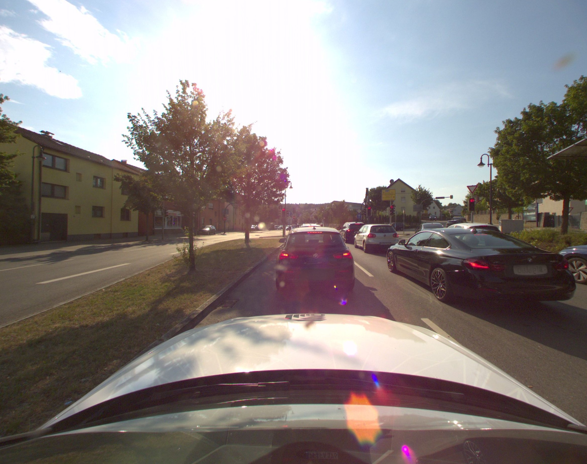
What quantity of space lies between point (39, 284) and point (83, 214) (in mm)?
19271

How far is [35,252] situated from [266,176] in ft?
45.9

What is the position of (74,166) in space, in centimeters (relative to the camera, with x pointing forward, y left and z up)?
(2080, 1823, 541)

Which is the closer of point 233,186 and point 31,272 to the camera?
point 31,272

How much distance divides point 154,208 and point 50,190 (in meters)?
7.09

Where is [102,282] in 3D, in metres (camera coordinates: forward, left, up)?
(6.62, 4.99, -1.30)

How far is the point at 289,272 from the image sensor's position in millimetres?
4995

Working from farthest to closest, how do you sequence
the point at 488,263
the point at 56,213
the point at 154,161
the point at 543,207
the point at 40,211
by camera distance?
the point at 543,207, the point at 56,213, the point at 40,211, the point at 154,161, the point at 488,263

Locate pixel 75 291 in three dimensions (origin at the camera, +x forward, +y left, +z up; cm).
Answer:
(600, 514, -136)

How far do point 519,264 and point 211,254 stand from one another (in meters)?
11.1

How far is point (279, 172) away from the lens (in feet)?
58.1

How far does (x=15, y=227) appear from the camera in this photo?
16903 millimetres

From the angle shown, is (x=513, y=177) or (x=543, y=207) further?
(x=543, y=207)

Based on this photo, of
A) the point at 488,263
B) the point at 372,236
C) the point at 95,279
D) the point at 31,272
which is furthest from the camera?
the point at 372,236

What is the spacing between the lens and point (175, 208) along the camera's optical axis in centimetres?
3642

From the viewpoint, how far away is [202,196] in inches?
299

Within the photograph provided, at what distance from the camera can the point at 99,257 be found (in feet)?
40.3

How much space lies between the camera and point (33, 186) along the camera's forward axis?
1777cm

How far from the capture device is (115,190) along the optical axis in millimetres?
25220

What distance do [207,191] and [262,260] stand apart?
3.52 m

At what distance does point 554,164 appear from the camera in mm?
12992

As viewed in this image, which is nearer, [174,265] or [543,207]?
[174,265]

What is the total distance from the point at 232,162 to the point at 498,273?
242 inches
